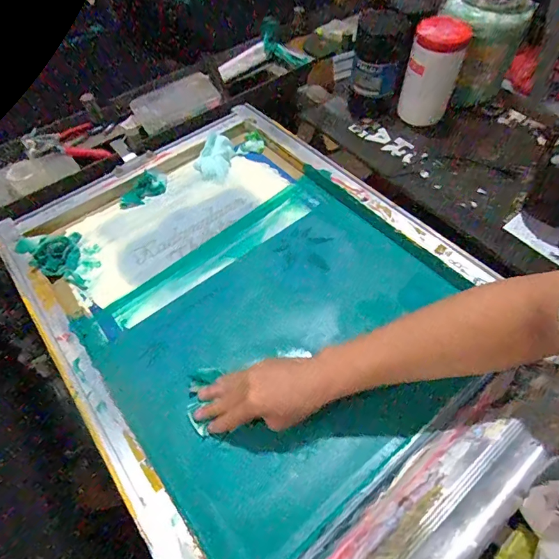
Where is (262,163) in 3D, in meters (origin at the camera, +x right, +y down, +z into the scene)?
(-0.032, -0.222, 0.770)

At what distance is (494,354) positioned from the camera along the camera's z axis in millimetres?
413

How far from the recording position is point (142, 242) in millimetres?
672

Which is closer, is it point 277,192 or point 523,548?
point 523,548

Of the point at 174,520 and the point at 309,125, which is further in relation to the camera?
the point at 309,125

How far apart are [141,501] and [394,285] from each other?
414mm

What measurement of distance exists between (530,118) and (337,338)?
0.615 meters

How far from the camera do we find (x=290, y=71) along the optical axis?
3.218 ft

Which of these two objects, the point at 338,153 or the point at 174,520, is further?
the point at 338,153

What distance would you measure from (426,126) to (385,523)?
72.6 centimetres

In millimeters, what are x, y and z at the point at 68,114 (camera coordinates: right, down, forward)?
(-430, -336, 823)

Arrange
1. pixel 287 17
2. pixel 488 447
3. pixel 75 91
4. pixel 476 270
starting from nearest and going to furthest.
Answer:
pixel 488 447, pixel 476 270, pixel 75 91, pixel 287 17

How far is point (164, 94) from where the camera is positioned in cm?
86.3

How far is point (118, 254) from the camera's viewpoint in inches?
25.93

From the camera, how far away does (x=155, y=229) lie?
27.04 inches

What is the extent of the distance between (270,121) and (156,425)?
597mm

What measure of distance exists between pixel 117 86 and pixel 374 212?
1.970ft

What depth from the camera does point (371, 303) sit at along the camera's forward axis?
0.573 meters

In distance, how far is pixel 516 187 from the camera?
2.256 ft

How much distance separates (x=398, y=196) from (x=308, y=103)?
31.2 cm

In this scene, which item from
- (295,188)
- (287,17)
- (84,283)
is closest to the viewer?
(84,283)

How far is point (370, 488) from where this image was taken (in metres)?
0.418

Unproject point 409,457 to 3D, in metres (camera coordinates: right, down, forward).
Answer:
(0.140, 0.191, 0.432)
